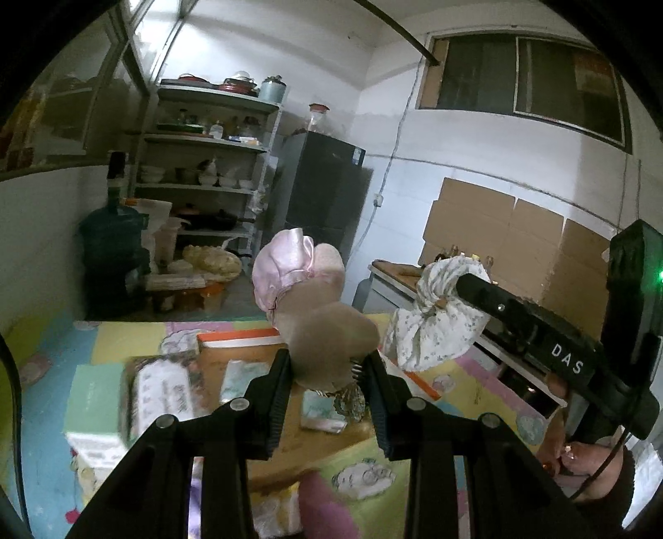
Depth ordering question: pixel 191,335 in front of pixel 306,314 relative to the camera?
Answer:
no
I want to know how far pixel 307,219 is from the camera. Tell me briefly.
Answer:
I'd say 6 feet.
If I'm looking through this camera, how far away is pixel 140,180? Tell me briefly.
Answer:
4 feet.
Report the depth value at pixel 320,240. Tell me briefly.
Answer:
Looks like 7 feet.
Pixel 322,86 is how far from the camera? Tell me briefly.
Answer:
It's roughly 6 feet from the lens.
